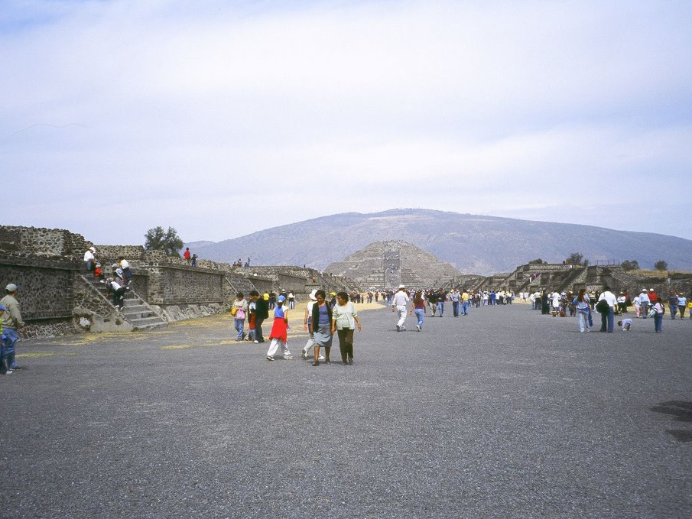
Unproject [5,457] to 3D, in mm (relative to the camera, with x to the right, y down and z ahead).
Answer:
(-3059, 1781, 5451)

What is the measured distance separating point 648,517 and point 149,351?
12559 mm

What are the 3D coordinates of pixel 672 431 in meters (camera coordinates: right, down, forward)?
(3.40, 1.79, 6.27)

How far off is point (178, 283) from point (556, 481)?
1064 inches

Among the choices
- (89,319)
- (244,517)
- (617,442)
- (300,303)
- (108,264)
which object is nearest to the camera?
(244,517)

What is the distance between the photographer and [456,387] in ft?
29.5

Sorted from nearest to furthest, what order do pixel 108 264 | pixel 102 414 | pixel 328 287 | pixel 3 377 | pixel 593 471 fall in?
pixel 593 471
pixel 102 414
pixel 3 377
pixel 108 264
pixel 328 287

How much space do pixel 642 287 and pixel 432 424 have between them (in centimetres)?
4251

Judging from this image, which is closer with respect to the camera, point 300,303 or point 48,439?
point 48,439

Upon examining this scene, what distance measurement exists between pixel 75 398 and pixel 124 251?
22520 mm

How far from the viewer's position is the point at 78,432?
633 centimetres

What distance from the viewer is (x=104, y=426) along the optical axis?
6.55 m

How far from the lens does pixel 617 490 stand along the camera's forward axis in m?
4.54

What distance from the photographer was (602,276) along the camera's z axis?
51.8 m

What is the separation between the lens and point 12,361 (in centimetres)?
1124

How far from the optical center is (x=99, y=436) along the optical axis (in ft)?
20.2

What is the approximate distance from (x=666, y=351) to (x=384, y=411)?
386 inches

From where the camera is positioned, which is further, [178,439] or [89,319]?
[89,319]

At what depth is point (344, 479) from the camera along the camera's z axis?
4.80 meters

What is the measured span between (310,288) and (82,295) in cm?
4519

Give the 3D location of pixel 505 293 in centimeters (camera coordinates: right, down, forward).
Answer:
(1744, 376, 6575)

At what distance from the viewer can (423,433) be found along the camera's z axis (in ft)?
20.2

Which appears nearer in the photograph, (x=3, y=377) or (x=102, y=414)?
(x=102, y=414)
